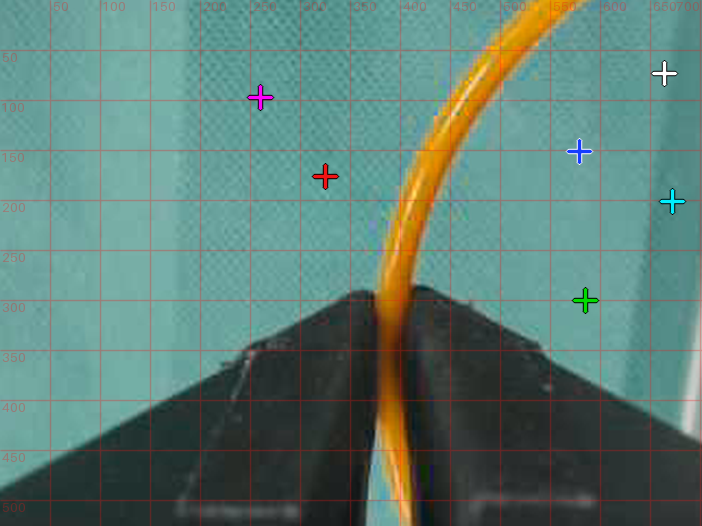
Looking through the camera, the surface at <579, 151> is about 23.8 centimeters away.
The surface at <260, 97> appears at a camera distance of 24.1 centimeters.
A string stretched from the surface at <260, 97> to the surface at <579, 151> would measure 5.5 centimeters.
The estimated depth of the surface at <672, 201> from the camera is 23.9 centimeters.
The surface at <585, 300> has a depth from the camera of 24.6 centimeters.
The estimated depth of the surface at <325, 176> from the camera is 24.5 centimeters.
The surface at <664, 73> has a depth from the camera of 23.2 centimeters.
